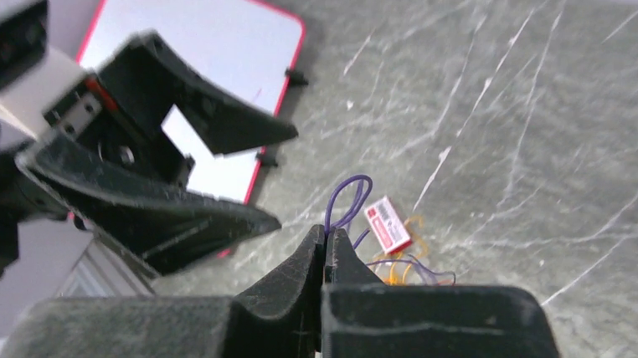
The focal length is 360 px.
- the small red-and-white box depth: 18.7 inches.
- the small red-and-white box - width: 1.5 inches.
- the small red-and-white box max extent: 2.8 inches.
